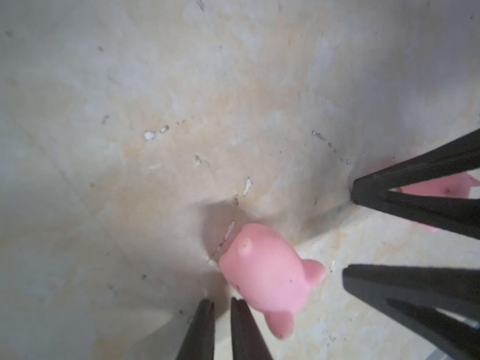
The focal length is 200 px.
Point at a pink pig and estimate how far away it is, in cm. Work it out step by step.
Position in the image: (273, 278)
Edges: (227, 250), (304, 304)
Size in the image = √((304 - 227)² + (304 - 250)²) = 94 px
Real size ≈ 3.6 cm
Depth = focal length × real size / size in the image = 200 × 3.6 / 94 = 7.7 cm
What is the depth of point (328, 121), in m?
0.11
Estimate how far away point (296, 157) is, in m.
0.10
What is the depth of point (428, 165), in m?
0.09
